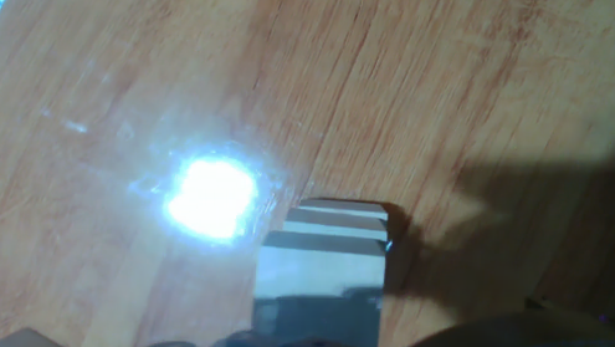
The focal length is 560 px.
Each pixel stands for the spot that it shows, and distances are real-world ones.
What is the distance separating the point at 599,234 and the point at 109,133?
1.181ft

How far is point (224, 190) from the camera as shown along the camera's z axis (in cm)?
40.9

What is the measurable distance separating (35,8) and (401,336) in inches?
14.14

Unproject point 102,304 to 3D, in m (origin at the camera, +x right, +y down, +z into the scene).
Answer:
(-0.149, 0.095, 0.409)

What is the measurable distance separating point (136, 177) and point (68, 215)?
0.056 m

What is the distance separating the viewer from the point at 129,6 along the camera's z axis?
0.413 metres

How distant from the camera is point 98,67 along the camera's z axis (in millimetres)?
412

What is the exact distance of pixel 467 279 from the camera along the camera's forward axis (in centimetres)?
40.5

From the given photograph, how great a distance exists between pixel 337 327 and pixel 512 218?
23.6cm

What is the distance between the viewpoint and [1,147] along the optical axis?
0.412 meters

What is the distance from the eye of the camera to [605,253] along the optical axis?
403 mm

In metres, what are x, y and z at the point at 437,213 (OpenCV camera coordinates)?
(0.094, 0.029, 0.406)

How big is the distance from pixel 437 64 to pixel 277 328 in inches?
10.25

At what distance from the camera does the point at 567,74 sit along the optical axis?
1.331ft

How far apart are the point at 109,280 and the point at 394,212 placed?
0.698 ft

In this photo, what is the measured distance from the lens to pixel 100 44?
0.413 metres

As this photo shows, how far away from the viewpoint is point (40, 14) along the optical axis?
0.414 meters

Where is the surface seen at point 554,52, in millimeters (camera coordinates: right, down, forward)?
(177, -86, 406)
